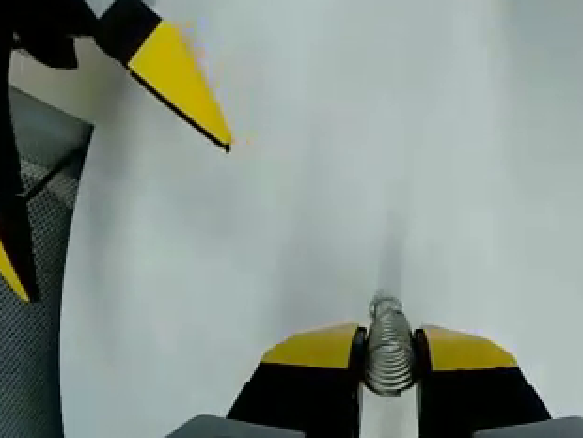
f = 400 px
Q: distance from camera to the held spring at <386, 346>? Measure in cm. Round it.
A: about 11 cm
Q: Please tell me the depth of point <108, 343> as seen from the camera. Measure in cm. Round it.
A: about 24 cm
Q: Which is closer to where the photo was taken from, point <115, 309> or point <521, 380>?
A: point <521, 380>
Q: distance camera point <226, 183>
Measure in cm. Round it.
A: about 24 cm
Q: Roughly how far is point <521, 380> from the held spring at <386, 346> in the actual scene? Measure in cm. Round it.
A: about 4 cm
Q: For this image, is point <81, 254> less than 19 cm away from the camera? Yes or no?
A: no
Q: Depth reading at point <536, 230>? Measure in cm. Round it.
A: about 20 cm
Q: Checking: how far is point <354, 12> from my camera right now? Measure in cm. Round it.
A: about 24 cm
